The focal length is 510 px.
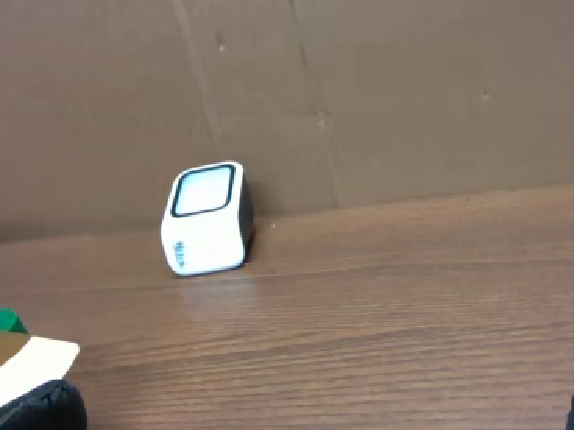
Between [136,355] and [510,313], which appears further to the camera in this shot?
[136,355]

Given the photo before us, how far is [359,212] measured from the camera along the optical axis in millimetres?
628

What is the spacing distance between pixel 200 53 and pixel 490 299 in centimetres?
44.2

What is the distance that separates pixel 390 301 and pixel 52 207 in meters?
0.602

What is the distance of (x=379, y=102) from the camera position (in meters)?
0.587

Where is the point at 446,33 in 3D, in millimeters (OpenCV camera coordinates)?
(172, -195, 532)

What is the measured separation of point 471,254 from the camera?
0.476 metres

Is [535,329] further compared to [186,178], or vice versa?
[186,178]

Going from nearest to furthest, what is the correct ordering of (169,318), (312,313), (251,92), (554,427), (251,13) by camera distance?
(554,427) → (312,313) → (169,318) → (251,13) → (251,92)

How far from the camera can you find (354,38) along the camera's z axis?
1.850 feet

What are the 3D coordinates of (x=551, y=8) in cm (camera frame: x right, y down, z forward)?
(26.8, -21.0, 49.1)

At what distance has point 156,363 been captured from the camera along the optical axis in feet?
1.452

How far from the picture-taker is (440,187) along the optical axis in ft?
1.999

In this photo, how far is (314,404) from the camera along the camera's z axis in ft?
1.151

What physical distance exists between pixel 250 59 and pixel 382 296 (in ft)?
1.092

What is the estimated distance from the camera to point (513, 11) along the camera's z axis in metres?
0.503

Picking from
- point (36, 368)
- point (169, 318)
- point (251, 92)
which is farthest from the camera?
point (251, 92)

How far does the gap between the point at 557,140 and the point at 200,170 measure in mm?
417

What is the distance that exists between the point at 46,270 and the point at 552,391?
0.635 metres

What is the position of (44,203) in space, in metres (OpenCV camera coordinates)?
(-0.377, -0.018, 0.823)

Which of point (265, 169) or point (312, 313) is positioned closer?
point (312, 313)

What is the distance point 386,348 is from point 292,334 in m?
0.086

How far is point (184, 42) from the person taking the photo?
628 mm
